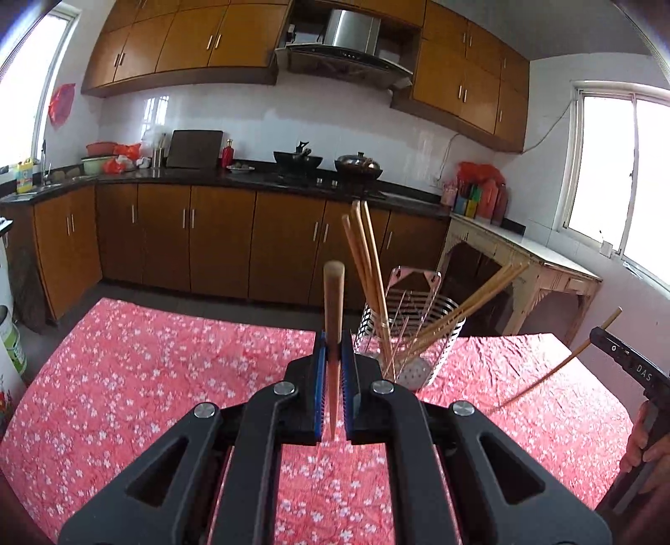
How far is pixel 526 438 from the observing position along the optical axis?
25.7cm

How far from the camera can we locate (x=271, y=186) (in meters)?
1.27

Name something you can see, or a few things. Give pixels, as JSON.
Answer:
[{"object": "wire holder", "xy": [409, 336]}]

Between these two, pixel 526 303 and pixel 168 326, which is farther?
pixel 526 303

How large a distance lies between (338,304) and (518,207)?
87.99 inches

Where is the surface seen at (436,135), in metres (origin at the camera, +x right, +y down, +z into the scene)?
(0.836, -1.120, 1.782)

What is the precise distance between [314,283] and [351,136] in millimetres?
1105

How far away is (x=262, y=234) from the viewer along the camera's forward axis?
1368 millimetres

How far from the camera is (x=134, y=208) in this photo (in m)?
1.16

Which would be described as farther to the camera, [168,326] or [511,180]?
[511,180]

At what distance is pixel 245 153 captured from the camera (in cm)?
165.8

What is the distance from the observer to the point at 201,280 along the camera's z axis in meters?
1.43

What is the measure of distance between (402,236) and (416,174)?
0.74 m

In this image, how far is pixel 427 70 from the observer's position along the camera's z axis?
1.24m

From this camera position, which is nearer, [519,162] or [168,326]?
[168,326]

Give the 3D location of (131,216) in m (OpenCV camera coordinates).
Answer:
(-1.217, -0.337, 1.170)

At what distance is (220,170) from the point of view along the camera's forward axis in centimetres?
151.7

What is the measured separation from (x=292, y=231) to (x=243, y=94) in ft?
3.79
